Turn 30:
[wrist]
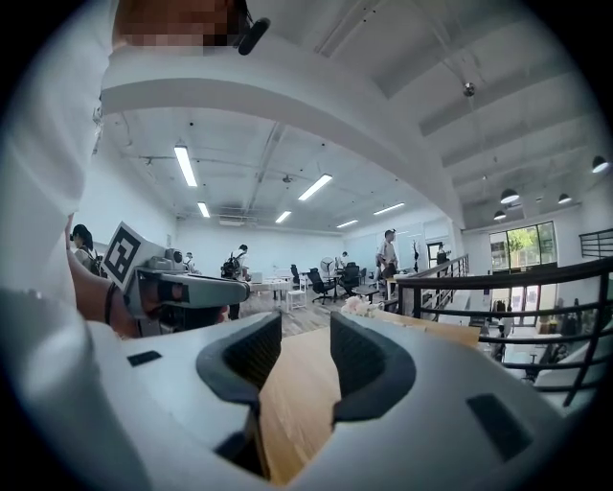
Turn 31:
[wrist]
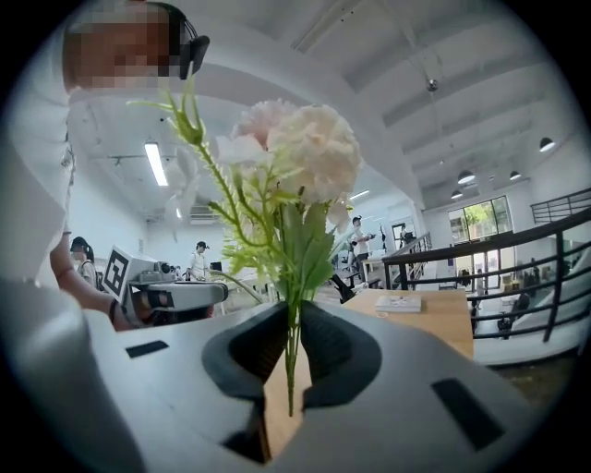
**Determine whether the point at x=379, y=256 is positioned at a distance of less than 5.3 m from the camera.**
yes

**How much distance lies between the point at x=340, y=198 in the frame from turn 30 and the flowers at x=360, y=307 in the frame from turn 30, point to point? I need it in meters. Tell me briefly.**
~5.42 m

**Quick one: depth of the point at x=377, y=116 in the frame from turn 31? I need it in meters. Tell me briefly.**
2.18 m or so.

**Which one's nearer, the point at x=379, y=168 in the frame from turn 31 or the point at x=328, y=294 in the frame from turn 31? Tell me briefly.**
The point at x=379, y=168 in the frame from turn 31.

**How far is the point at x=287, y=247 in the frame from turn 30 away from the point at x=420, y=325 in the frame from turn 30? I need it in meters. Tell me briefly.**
Best guess: 5.59 m.

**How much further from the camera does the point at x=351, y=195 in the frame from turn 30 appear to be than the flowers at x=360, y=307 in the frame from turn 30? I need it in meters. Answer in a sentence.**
That's about 4.69 m.

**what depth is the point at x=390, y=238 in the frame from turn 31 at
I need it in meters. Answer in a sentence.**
That's 4.88 m.

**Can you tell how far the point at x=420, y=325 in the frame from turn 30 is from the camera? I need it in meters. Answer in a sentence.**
It's 0.64 m away.

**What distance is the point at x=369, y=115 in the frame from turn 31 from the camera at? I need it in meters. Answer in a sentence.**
It's about 2.11 m away.

